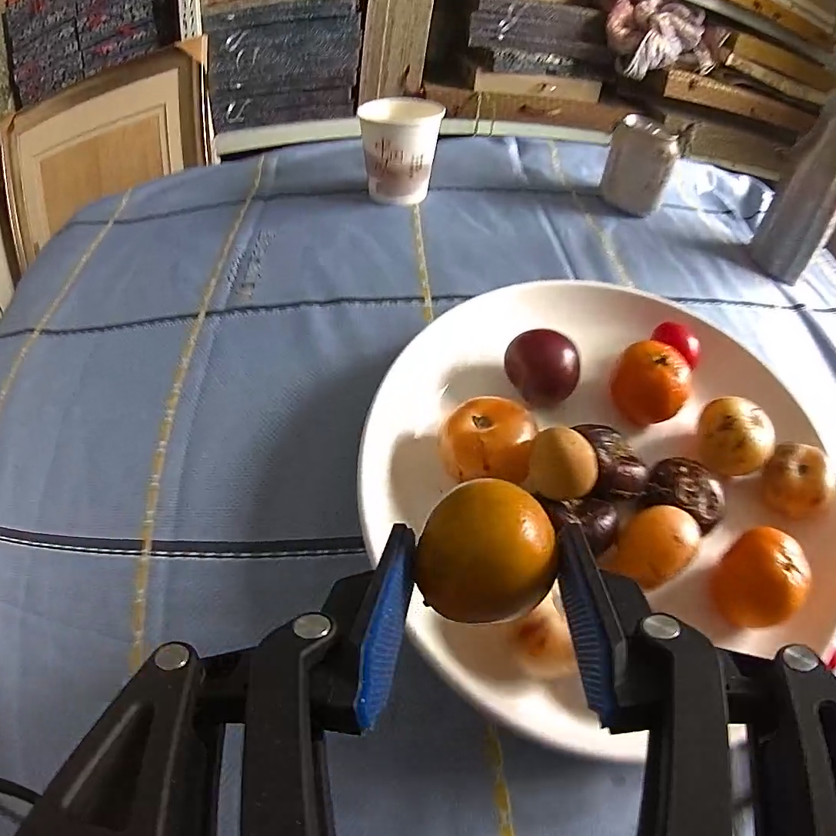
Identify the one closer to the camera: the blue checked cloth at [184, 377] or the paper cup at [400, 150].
The blue checked cloth is closest.
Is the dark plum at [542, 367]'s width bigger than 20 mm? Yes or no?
yes
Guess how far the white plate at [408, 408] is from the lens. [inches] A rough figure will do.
It's about 8 in away.
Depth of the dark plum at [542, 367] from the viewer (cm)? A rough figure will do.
I'd say 23 cm.
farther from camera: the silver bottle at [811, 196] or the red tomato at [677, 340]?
The silver bottle sits farther back.
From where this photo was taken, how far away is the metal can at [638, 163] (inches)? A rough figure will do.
Approximately 15 in.
